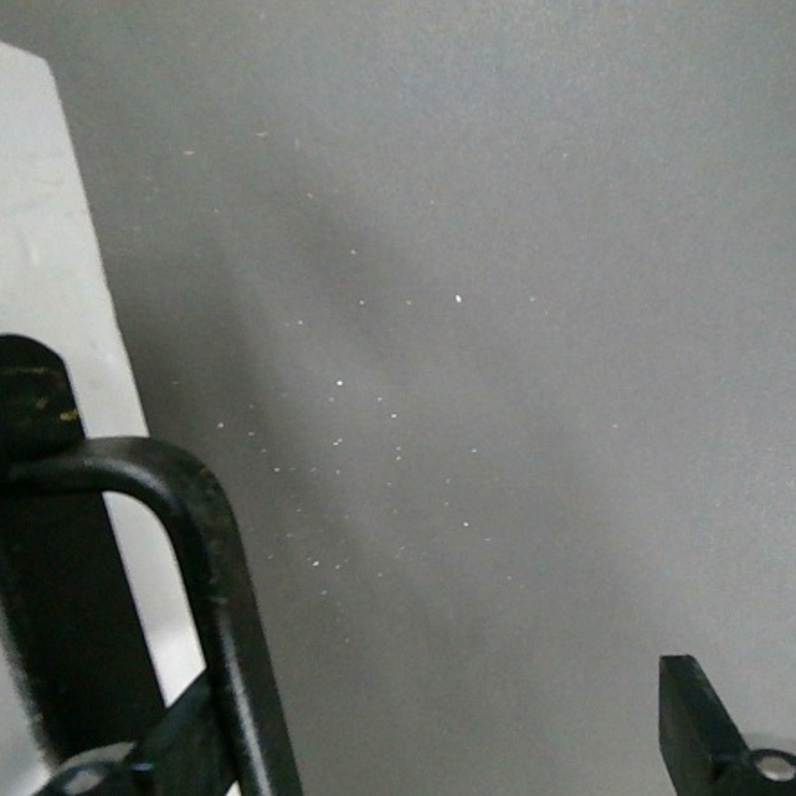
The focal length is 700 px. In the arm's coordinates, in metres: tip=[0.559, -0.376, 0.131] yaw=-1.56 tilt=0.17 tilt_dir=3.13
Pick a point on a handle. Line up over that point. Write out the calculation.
Handle: pixel (217, 593)
Spot straight below the gripper: (479, 501)
Error right in the picture ~ -0.041 m
Error up in the picture ~ 0.043 m (measured in the arm's xy plane; from this camera angle, the point appears below the landing spot)
Picture right, in the arm's axes = (cos(yaw), sin(yaw)) = (cos(-1.56), sin(-1.56)) = (0.011, -1.000)
Picture up, in the arm's axes = (-sin(yaw), cos(yaw)) = (1.000, 0.011)
Move = error right * picture right + error up * picture up = -0.041 * (0.011, -1.000) + 0.043 * (1.000, 0.011) = (0.043, 0.041) m
Target = tip + move = (0.559, -0.376) + (0.043, 0.041) = (0.602, -0.335) m
Length of the move = sqrt(0.043**2 + 0.041**2) = 0.059 m
Lined up before the move (within 0.02 m)? 0.059 >= 0.02, so no
